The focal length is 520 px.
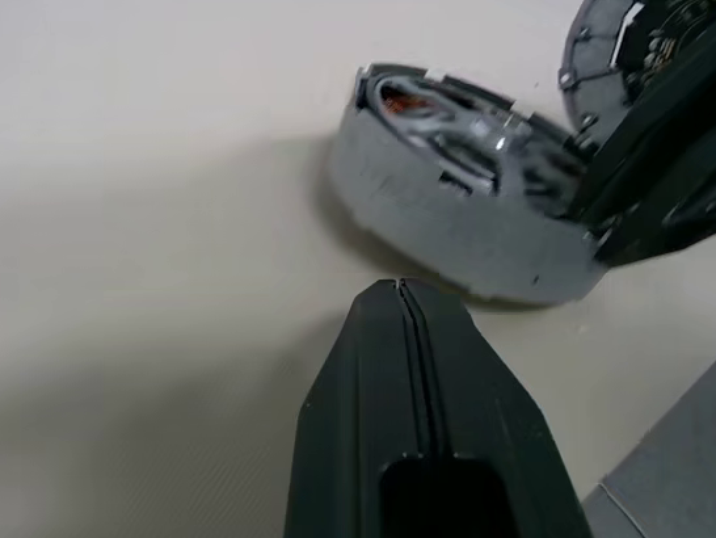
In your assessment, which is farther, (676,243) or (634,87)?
(634,87)

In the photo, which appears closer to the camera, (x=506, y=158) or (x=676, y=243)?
(x=676, y=243)

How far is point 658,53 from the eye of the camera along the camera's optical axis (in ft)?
0.478

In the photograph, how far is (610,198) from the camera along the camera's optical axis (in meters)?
0.125

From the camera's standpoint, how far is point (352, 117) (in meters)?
0.142

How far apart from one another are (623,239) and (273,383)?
0.295 feet

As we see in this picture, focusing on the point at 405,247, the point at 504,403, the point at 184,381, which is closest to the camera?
the point at 504,403

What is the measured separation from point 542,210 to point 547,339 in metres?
0.037

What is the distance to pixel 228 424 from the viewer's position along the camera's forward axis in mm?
102

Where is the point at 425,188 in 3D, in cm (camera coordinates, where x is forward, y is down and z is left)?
(13.2, -2.1, -1.7)

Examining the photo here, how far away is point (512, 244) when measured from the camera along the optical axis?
0.132m

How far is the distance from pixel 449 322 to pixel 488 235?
0.206 feet

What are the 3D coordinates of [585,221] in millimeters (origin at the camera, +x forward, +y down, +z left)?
(130, -12, -58)

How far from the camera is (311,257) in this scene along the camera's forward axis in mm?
145

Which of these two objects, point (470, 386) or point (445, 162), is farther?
point (445, 162)

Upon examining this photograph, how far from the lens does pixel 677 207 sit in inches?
4.31

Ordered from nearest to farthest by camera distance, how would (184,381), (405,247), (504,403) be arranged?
(504,403) → (184,381) → (405,247)

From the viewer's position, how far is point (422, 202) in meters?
0.133

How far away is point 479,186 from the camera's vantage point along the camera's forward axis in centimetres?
13.0

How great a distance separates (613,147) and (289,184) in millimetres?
97

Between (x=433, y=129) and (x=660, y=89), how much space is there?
0.062m

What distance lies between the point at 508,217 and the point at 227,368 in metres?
0.076

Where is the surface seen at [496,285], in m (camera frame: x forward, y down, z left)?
(0.138, 0.004, -0.037)
